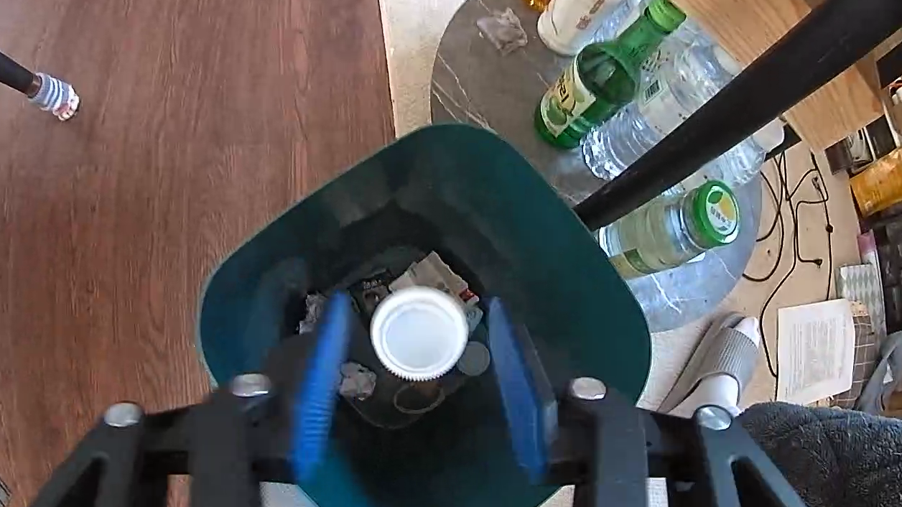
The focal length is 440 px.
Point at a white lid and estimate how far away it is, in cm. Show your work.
Location: (418, 325)
Opposite edges: (370, 333), (467, 333)
Size in pixels = 467 - 370 = 97 px
True size ≈ 2.7 cm
Distance = focal length · true size / size in pixels = 440 · 2.7 / 97 = 12.2 cm
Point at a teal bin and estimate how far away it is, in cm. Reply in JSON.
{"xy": [429, 491], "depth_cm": 27.5}
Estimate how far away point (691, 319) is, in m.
0.411
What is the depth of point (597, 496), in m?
0.048
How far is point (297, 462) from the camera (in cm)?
6.2
